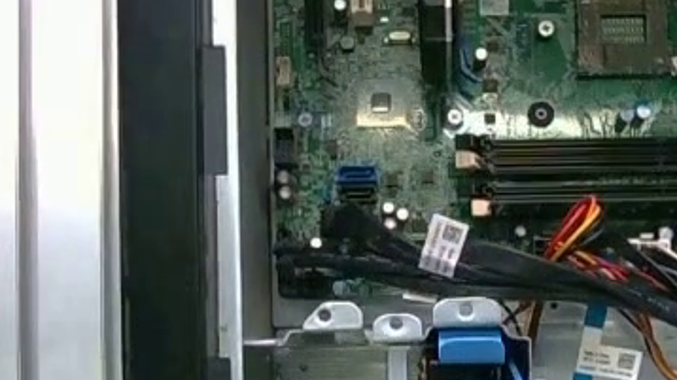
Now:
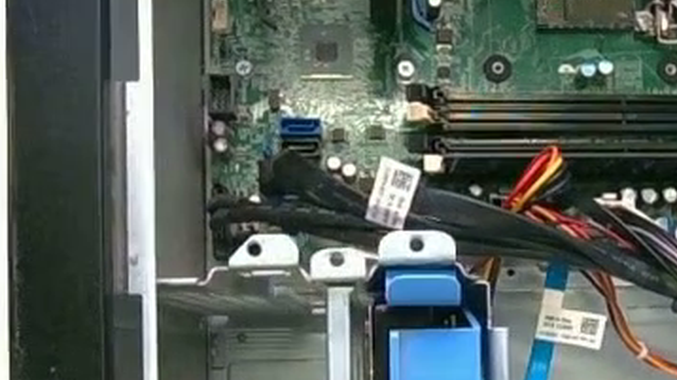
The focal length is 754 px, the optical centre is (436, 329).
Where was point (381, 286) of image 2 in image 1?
[434, 344]
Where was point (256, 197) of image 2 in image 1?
[317, 240]
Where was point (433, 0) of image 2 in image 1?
[480, 54]
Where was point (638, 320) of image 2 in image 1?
[674, 349]
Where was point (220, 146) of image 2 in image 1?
[284, 193]
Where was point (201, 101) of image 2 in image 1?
[267, 151]
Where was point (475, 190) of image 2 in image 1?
[520, 230]
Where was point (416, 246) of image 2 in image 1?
[466, 311]
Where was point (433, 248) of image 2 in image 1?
[481, 314]
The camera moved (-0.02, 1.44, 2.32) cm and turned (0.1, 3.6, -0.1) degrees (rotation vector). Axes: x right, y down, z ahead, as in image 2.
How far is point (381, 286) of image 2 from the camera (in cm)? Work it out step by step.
Match in image 1: (434, 344)
Lens distortion: small
Without the rotation = (434, 344) rotated by (-0.1, -3.6, 0.1) degrees = (387, 345)
Disparity in y = 345 - 286 = 59 px
Pixels from centre = 345 - 329 = 16 px
Depth = (focal length * move down - pixels from centre * move ahead) / disparity = (754 * 1.44 - 16 * 2.32) / 59 = (1085.76 - 37.12) / 59 = 1048.64 / 59 = 17.8 cm
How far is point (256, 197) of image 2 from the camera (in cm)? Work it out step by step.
Match in image 1: (317, 240)
Lens distortion: small
Without the rotation = (317, 240) rotated by (-0.1, -3.6, 0.1) degrees = (268, 240)
Disparity in y = 240 - 197 = 43 px
Pixels from centre = 240 - 329 = -89 px
Depth = (focal length * move down - pixels from centre * move ahead) / disparity = (754 * 1.44 - (-89) * 2.32) / 43 = (1085.76 - (-206.48)) / 43 = 1292.24 / 43 = 30.1 cm
